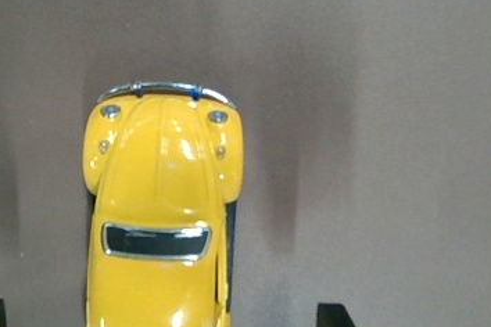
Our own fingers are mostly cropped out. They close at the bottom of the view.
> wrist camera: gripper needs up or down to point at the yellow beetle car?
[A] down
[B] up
B
